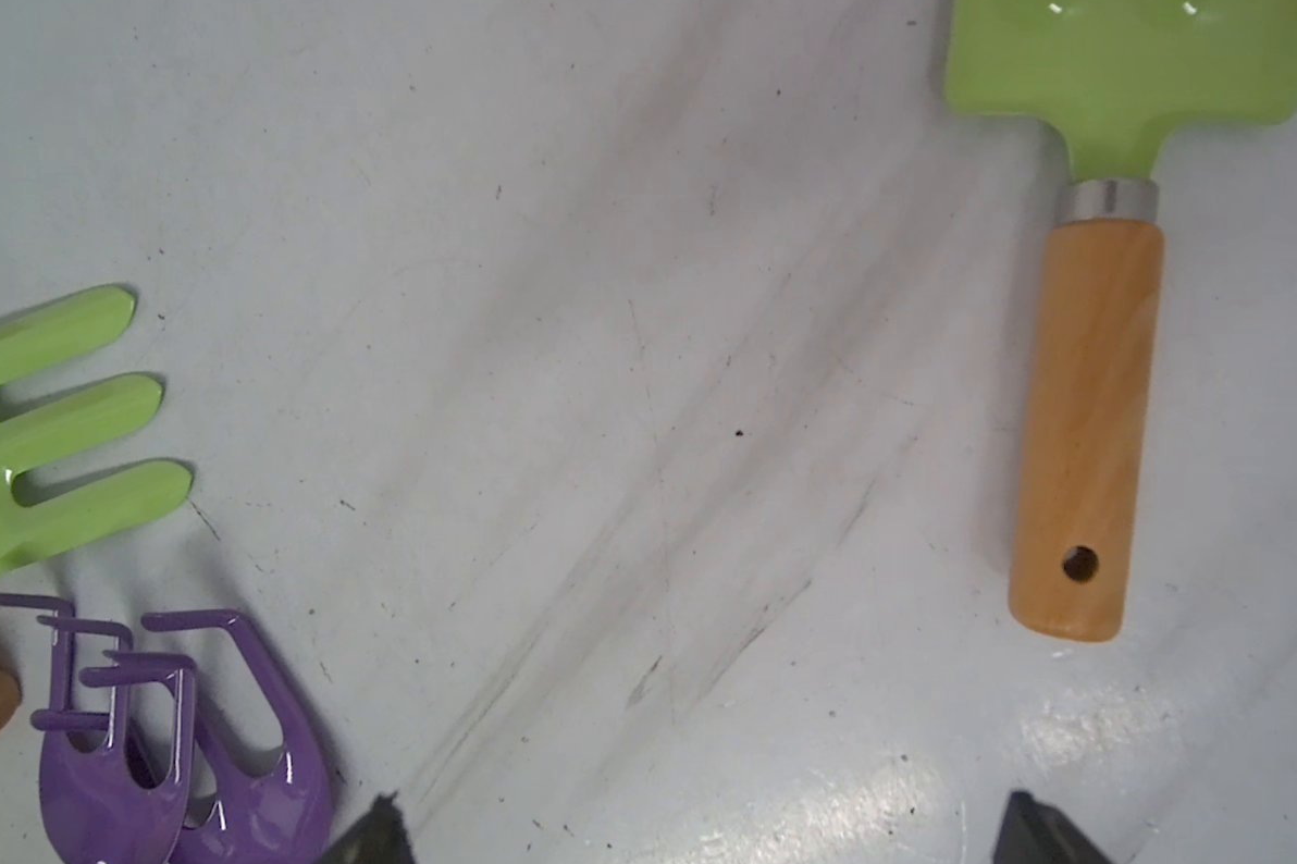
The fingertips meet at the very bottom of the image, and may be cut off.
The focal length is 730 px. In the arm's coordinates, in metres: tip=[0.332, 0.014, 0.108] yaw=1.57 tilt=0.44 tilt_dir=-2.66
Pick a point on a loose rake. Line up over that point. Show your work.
Loose rake: pixel (1091, 409)
Where the gripper would land: (797, 614)
Gap right in the picture ≈ 0.061 m
Gap up in the picture ≈ 0.051 m
Picture right, in the arm's axes = (cos(yaw), sin(yaw)) = (cos(1.57), sin(1.57)) = (0.001, 1.000)
Picture up, in the arm's axes = (-sin(yaw), cos(yaw)) = (-1.000, 0.001)
Move = gap right × picture right + gap up × picture up = 0.061 × (0.001, 1.000) + 0.051 × (-1.000, 0.001) = (-0.051, 0.061) m
Target = tip + move = (0.332, 0.014) + (-0.051, 0.061) = (0.281, 0.075) m
Distance to move = √((-0.051)² + 0.061²) = 0.080 m
Lined up already (within 0.02 m)? 0.080 ≥ 0.02, so no
